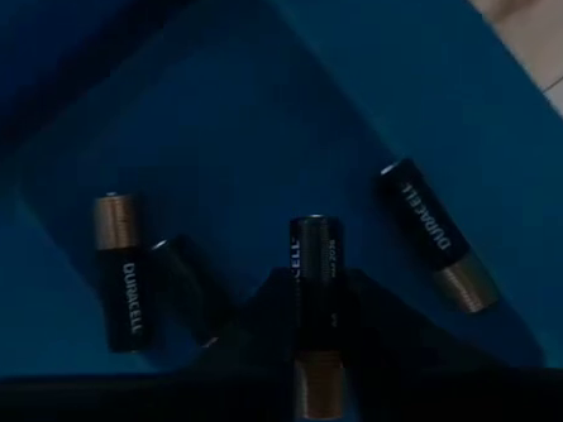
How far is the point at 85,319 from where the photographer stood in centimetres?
12.9

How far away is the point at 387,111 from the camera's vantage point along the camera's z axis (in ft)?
0.412

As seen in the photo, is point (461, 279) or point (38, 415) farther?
point (461, 279)

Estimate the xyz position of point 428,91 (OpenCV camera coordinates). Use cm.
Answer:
(4.5, -3.6, 12.5)

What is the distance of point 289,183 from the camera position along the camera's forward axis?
0.129m

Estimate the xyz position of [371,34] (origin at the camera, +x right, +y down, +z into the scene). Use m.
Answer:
(0.027, -0.054, 0.125)

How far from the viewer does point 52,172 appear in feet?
0.439

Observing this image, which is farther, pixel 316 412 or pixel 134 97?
pixel 134 97

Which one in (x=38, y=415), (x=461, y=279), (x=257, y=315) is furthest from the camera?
(x=461, y=279)

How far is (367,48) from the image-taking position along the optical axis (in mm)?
125

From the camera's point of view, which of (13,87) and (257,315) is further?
(13,87)

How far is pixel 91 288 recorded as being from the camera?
134mm

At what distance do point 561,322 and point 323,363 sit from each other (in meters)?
0.082

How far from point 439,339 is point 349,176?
6.9cm

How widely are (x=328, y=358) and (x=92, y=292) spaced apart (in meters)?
0.084

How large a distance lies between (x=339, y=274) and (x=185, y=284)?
0.051 m

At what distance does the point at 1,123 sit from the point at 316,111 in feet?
0.320

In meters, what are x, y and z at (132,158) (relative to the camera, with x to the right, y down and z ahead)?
(-0.048, -0.017, 0.132)

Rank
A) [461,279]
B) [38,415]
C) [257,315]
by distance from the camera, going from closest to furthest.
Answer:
1. [38,415]
2. [257,315]
3. [461,279]

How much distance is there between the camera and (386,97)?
12.6 centimetres

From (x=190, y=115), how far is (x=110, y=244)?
4.7 cm

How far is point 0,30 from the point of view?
102 millimetres

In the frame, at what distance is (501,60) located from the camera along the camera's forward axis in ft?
0.402
